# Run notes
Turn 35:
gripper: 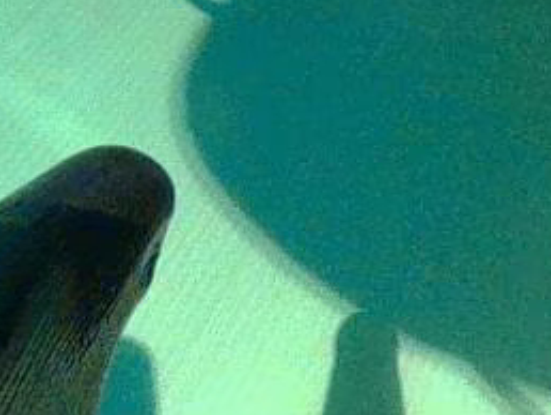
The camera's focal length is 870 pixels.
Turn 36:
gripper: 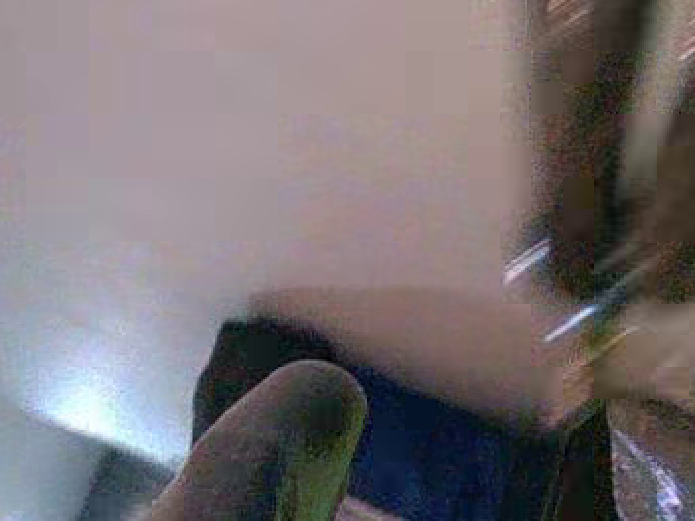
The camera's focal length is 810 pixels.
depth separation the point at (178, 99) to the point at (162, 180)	14 cm.
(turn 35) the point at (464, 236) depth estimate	23 cm.
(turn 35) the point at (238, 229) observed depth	21 cm.
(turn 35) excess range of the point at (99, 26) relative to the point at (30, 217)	15 cm.
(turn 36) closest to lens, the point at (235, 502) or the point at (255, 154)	The point at (235, 502).
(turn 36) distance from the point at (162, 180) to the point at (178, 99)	16 cm.
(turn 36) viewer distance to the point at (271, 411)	8 cm.
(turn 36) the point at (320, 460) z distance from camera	8 cm.
